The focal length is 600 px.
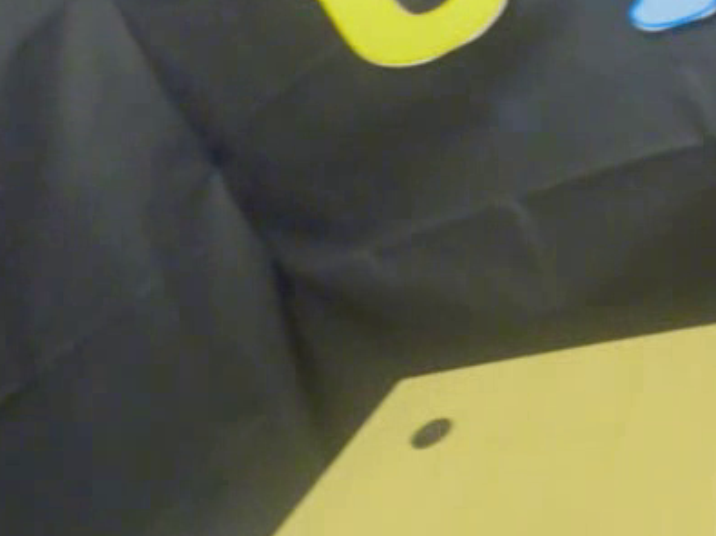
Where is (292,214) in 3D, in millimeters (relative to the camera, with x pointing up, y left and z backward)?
(102, 103, -960)

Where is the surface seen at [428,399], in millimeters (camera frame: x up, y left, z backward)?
(-194, -93, -762)

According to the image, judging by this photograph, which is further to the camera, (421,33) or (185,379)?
(185,379)

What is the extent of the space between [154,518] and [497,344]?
0.650 metres

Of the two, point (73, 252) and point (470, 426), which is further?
point (73, 252)

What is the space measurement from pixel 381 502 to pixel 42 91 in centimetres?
104.3

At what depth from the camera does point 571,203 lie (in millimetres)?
695

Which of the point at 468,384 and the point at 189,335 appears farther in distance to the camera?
the point at 189,335

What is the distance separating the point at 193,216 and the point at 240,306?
0.211 m

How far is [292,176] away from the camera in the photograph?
0.936 m

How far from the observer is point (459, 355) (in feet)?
2.851

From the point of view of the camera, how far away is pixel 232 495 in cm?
97.3

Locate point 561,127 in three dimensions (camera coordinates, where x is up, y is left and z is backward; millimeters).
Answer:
(204, -226, -673)

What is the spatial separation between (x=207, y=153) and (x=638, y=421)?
87.0cm

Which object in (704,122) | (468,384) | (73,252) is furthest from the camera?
(73,252)

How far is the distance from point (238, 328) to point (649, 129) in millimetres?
749

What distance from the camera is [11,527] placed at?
0.764 meters

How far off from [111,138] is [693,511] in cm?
108.0

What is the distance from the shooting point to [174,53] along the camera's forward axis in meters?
1.000

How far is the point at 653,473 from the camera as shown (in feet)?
1.230

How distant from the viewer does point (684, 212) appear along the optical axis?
61.4 cm

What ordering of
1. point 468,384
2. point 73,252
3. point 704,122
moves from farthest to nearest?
point 73,252, point 468,384, point 704,122

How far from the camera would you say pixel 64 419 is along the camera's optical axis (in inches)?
34.44
